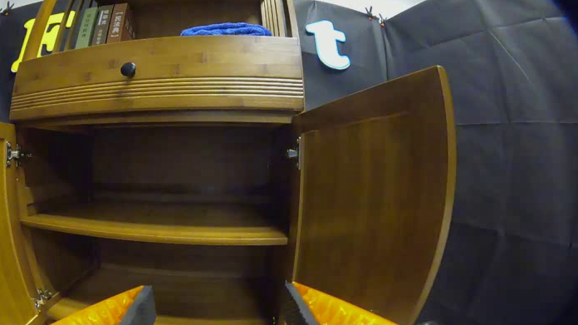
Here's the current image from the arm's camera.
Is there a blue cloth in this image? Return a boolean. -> true
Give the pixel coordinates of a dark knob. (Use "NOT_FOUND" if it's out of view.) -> (128, 67)
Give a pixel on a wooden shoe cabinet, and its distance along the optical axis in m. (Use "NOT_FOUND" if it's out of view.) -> (159, 81), 0.364 metres
